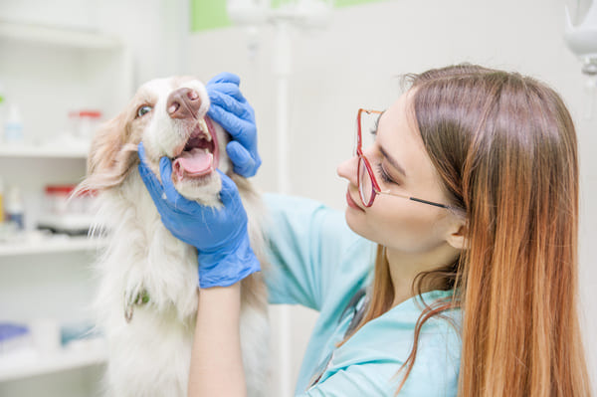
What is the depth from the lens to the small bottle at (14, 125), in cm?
194.2
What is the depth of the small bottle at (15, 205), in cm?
201.8
